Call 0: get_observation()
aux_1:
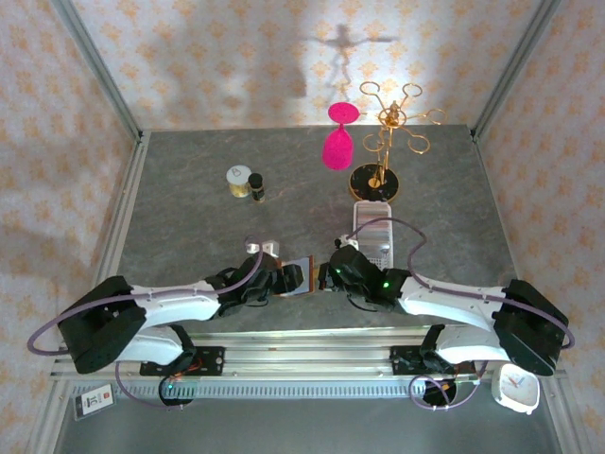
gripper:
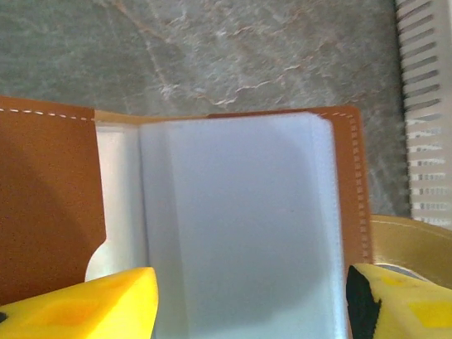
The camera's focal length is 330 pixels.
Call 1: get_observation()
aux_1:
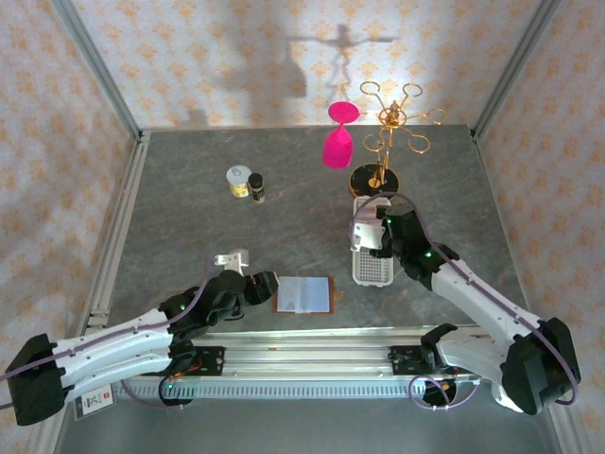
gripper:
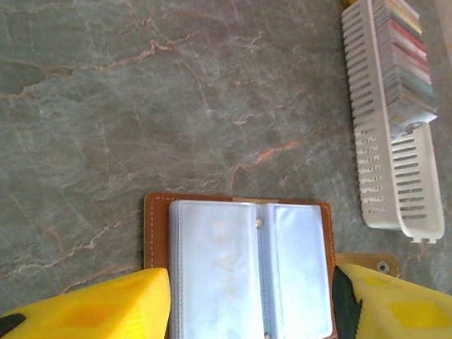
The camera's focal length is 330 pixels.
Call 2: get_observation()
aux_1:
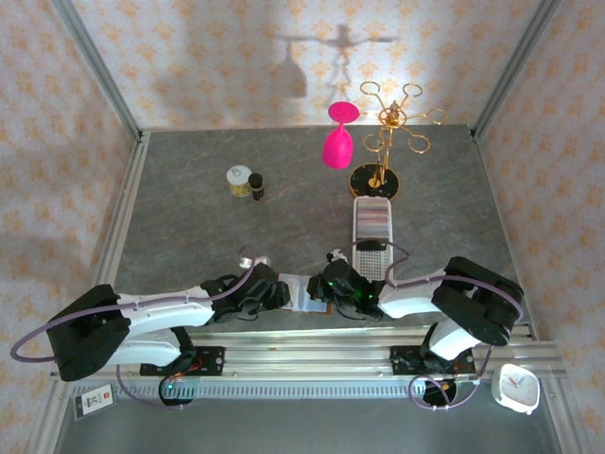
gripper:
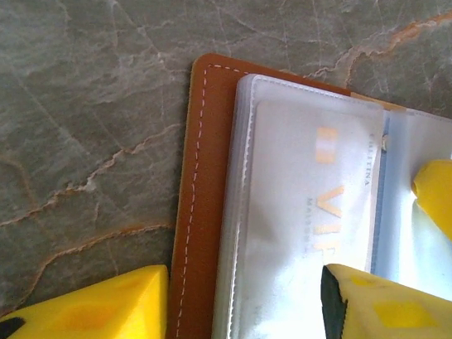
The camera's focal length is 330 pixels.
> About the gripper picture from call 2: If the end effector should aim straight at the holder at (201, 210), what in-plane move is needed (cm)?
1.4 centimetres to the left and 1.8 centimetres up
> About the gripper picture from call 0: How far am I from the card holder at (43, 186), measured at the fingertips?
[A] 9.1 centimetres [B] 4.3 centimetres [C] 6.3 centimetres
[C] 6.3 centimetres
